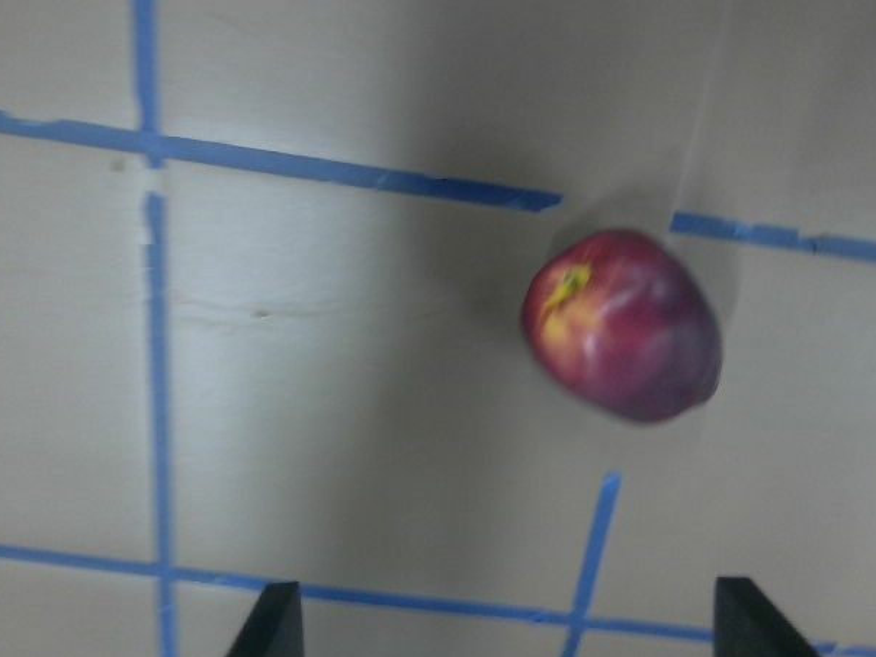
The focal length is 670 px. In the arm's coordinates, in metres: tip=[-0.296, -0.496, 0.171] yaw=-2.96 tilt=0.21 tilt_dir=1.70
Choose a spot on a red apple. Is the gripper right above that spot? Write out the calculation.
Red apple: at (619, 323)
Spot straight below the gripper: (481, 350)
Error right in the image ≈ 0.057 m
Error up in the image ≈ 0.026 m
Image right, in the arm's axes = (cos(yaw), sin(yaw)) = (cos(-2.96), sin(-2.96)) = (-0.984, -0.181)
Image up, in the arm's axes = (-sin(yaw), cos(yaw)) = (0.181, -0.984)
Move = error right * image right + error up * image up = 0.057 * (-0.984, -0.181) + 0.026 * (0.181, -0.984) = (-0.051, -0.036) m
New position = tip + move = (-0.296, -0.496) + (-0.051, -0.036) = (-0.347, -0.532) m
Length of the move = sqrt((-0.051)^2 + (-0.036)^2) = 0.062 m
Lined up (within 0.02 m)? 0.062 >= 0.02, so no
